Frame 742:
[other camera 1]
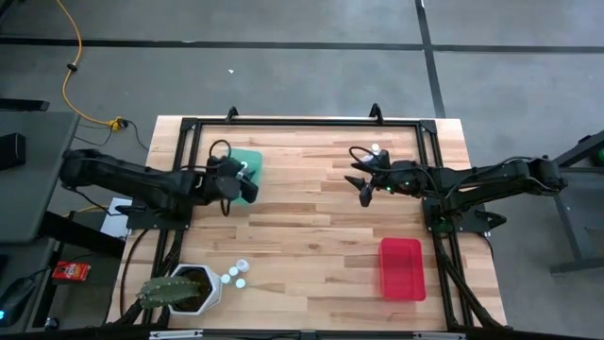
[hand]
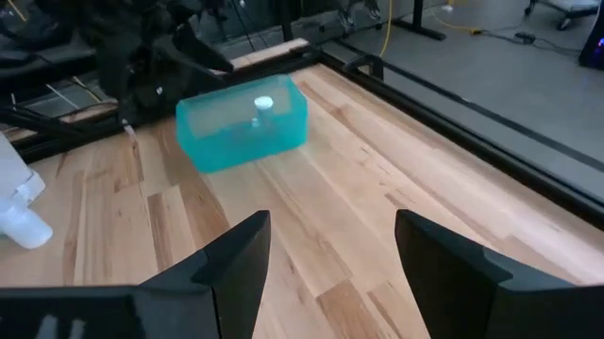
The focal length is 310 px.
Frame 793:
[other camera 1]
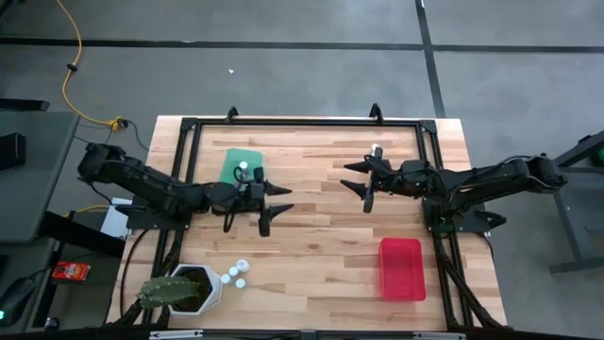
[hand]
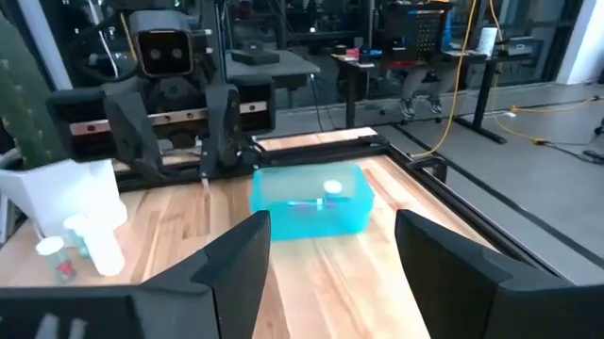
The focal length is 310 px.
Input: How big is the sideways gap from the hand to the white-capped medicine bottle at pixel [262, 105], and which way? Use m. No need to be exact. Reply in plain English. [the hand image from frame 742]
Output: Should be 0.08 metres left.
